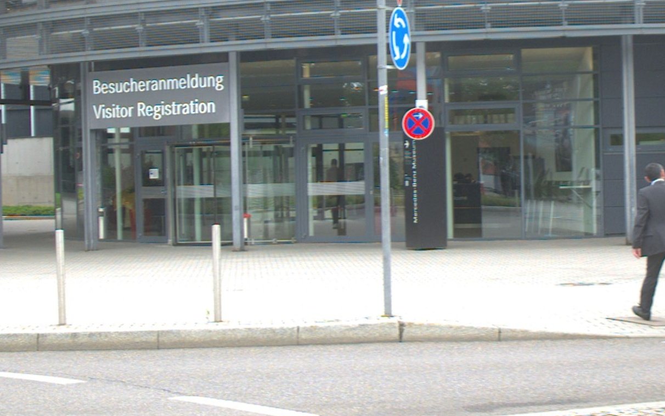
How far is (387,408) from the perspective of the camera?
12.7 metres

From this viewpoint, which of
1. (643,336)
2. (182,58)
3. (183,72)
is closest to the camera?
(643,336)

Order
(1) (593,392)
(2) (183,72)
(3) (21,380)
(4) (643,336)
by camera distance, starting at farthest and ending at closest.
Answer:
(2) (183,72) > (4) (643,336) > (3) (21,380) > (1) (593,392)

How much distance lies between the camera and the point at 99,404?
509 inches

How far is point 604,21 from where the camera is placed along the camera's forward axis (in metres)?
38.5

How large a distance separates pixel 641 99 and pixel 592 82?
4781 mm

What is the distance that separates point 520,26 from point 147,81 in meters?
8.60

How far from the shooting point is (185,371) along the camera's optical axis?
1509 cm

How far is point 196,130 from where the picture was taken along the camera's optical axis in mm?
41867

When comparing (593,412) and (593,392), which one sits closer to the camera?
(593,412)

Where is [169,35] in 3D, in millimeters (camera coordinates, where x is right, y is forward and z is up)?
(-3245, 37274, 3398)

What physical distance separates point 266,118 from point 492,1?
9.58 m

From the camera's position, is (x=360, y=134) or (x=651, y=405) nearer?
(x=651, y=405)

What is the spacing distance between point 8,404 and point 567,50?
28.0 meters

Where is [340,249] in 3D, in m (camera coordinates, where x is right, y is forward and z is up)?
(0.15, 36.28, -0.79)

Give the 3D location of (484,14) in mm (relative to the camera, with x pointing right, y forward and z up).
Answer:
(2821, 34811, 3553)

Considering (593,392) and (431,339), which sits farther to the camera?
(431,339)

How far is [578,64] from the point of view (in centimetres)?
4020

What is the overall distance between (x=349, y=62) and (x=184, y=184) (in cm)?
447

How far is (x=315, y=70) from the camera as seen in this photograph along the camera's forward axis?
4003 cm

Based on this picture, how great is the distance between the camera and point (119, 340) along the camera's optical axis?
1685cm

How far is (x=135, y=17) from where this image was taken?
37932 mm

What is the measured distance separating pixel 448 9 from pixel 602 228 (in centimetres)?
715
